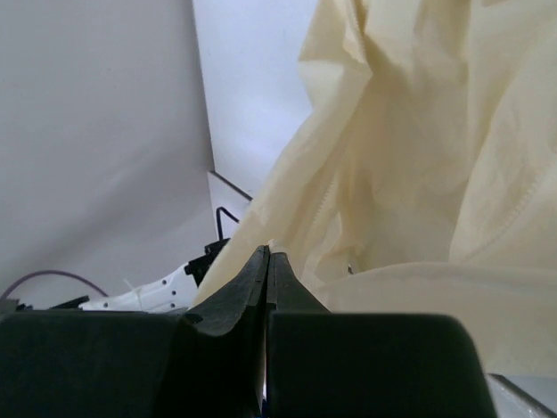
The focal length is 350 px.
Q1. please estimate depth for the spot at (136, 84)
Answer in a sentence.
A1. The camera is 64.6 centimetres from the spot at (136, 84).

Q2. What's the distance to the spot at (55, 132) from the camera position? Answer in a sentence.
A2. The spot at (55, 132) sits about 60.4 centimetres away.

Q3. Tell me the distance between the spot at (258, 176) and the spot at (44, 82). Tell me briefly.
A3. Straight line: 37.9 centimetres.

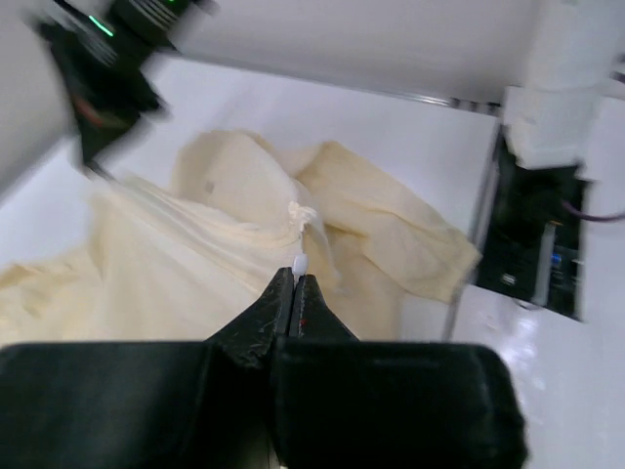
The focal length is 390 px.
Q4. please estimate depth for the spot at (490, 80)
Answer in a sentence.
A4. The camera is 64.8 centimetres from the spot at (490, 80).

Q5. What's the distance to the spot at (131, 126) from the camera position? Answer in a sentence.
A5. The spot at (131, 126) sits about 35.1 centimetres away.

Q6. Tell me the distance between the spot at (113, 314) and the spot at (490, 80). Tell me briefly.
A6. Straight line: 67.6 centimetres.

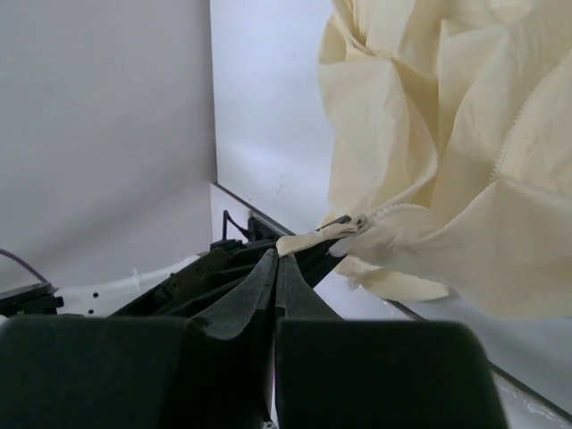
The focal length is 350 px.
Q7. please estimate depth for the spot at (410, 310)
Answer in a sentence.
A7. The camera is 40.6 centimetres from the spot at (410, 310).

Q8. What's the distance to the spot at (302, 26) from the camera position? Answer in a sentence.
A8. The spot at (302, 26) sits about 46.8 centimetres away.

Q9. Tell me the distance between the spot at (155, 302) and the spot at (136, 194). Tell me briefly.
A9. Straight line: 63.3 centimetres.

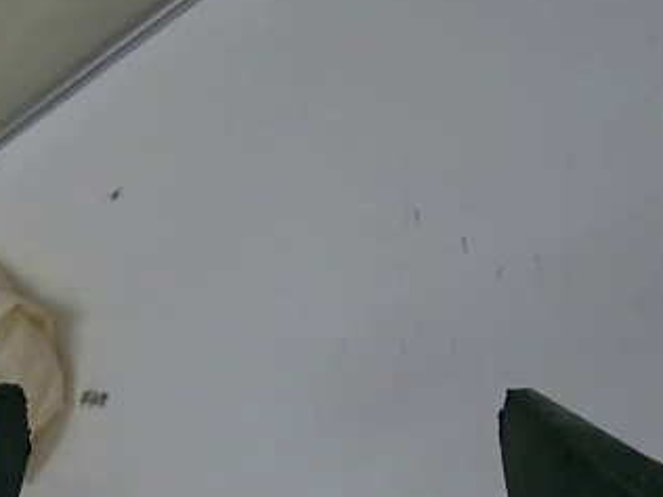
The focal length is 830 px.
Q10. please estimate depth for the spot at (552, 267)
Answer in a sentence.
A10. The camera is 40.4 centimetres from the spot at (552, 267).

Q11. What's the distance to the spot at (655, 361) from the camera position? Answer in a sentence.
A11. The spot at (655, 361) sits about 36.0 centimetres away.

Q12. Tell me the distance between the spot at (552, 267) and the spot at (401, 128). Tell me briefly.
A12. Straight line: 13.7 centimetres.

